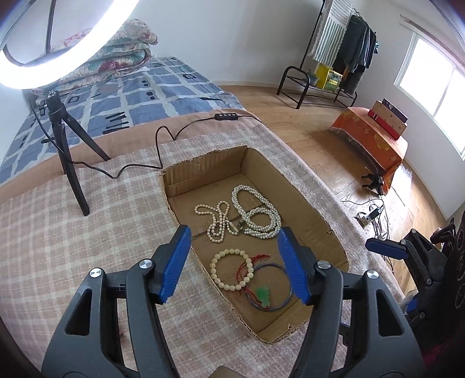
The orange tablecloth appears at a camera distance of 49.0 in.
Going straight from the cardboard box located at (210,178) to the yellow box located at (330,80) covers 81.9 in.
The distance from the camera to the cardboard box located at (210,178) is 12.2 in.
